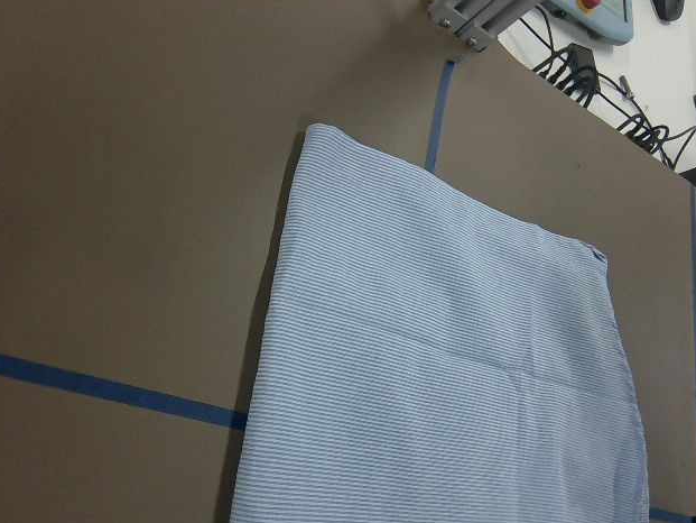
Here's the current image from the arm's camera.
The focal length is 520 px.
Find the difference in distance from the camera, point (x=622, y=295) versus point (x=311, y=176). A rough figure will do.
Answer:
About 7 inches.
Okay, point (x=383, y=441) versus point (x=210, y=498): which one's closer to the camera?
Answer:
Point (x=210, y=498).
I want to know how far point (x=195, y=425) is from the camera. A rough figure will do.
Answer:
About 12 inches.
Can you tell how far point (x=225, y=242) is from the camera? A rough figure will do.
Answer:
About 13 inches.
